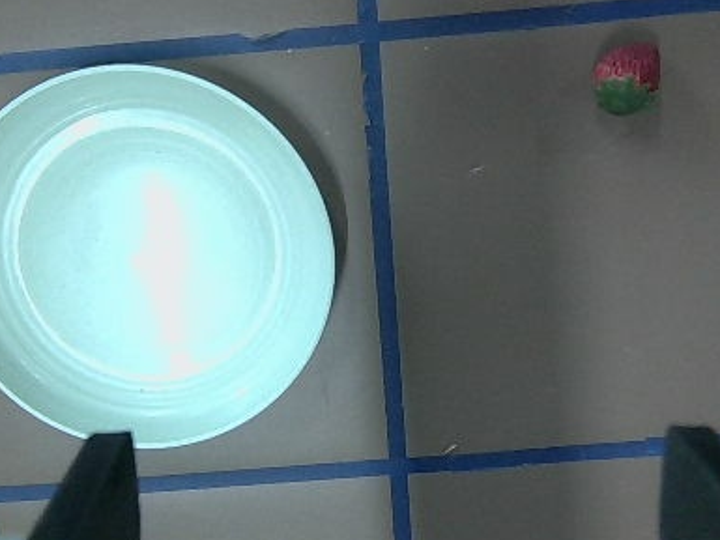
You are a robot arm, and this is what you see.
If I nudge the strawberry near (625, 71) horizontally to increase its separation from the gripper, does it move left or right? right
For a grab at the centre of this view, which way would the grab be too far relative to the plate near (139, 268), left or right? right
